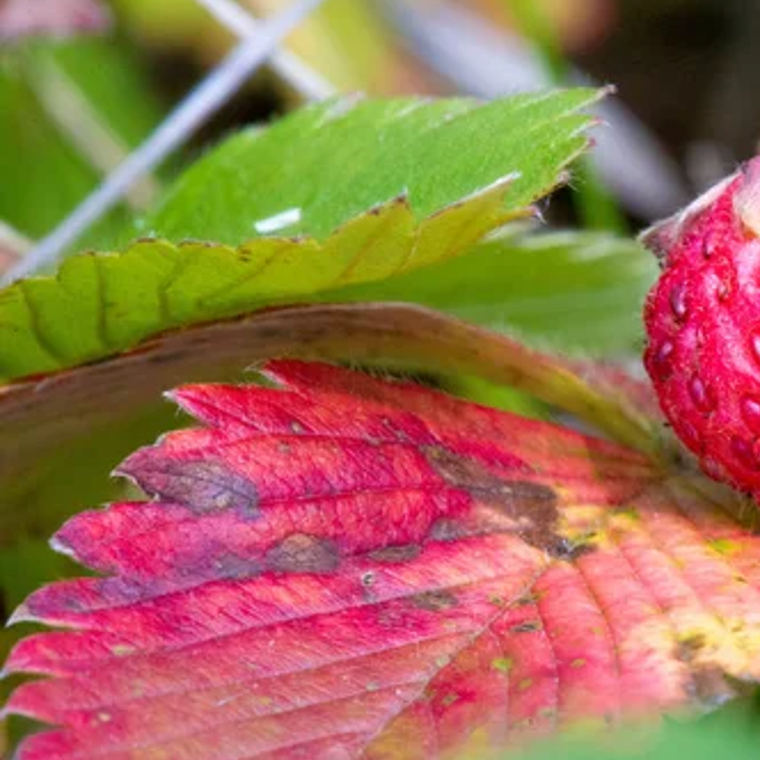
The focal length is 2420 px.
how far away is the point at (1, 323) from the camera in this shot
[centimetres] 7.9
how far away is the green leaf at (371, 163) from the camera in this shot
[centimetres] 8.5
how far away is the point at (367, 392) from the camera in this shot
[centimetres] 7.9
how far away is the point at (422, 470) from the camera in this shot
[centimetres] 7.7
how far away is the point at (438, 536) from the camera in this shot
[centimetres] 7.6
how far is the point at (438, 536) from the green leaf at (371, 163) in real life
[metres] 0.015
